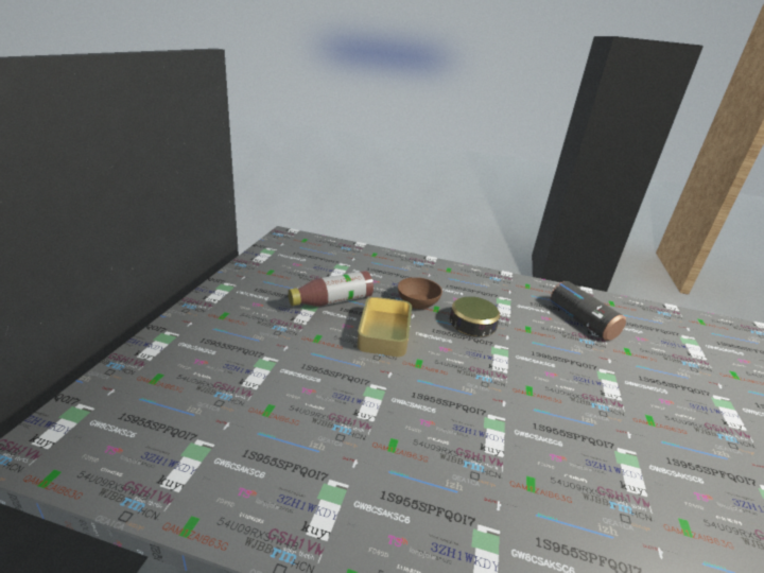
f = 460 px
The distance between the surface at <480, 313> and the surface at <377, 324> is 178 mm.
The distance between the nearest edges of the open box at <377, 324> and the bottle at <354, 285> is 29 mm.
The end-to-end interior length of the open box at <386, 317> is 114 mm.
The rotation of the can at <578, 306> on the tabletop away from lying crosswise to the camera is 63 degrees.
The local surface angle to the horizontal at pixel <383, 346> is 90 degrees.
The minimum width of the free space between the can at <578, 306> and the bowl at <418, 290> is 217 mm.
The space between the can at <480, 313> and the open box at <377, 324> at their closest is 72 mm.
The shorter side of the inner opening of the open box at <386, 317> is 72 mm.
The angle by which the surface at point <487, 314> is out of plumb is 89 degrees.
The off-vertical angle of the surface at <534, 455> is 90 degrees.
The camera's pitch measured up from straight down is 60 degrees.
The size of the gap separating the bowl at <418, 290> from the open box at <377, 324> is 15 mm.
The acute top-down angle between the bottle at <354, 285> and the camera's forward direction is 59 degrees.
